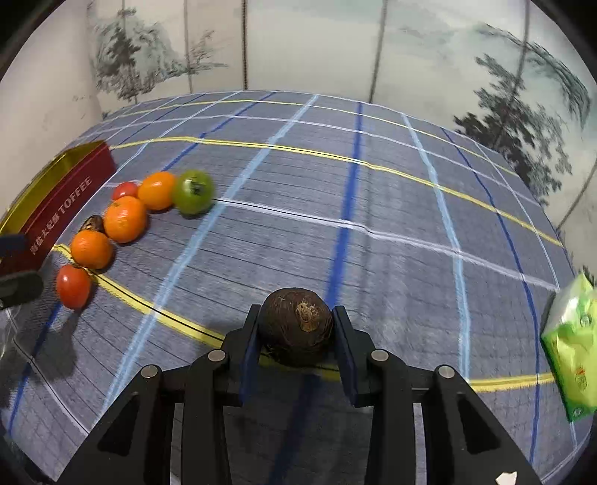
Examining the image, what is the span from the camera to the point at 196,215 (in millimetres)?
176

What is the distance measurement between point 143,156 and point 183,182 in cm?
18.2

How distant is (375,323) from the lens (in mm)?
125

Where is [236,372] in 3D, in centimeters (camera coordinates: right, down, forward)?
(-2.1, 4.1, 7.0)

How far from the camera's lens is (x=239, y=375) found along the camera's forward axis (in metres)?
0.069

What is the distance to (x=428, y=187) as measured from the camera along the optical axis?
222 mm

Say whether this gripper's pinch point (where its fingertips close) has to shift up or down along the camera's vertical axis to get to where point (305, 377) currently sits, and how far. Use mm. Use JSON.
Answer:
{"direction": "down", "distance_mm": 27}

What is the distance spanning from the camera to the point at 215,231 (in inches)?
6.50

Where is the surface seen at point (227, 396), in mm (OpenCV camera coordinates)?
(-23, 47, 62)

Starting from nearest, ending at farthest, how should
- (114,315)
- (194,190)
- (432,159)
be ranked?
(114,315) < (194,190) < (432,159)

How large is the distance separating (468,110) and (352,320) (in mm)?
842

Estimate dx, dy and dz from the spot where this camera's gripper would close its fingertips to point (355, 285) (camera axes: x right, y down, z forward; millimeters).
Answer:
(36, -16, 12)

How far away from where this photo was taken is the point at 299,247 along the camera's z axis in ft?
0.520

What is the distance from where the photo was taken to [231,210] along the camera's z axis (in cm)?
18.0

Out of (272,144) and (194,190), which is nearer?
(194,190)

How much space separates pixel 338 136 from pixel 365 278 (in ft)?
0.742

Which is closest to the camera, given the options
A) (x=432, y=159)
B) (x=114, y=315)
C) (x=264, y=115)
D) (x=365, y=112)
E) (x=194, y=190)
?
(x=114, y=315)

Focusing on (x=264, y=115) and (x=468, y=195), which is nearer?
(x=468, y=195)

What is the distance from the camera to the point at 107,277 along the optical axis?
0.439 ft

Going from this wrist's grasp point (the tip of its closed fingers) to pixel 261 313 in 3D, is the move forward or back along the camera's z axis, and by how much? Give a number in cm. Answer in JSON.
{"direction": "back", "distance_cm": 2.6}

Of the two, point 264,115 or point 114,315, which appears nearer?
point 114,315

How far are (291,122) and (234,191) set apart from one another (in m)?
0.191

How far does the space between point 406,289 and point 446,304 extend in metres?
0.034

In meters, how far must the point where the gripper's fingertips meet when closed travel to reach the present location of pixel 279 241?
0.057

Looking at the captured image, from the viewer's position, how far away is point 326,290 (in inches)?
5.45

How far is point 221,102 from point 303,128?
252 mm

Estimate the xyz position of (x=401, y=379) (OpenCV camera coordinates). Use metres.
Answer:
(0.034, 0.041, 0.061)
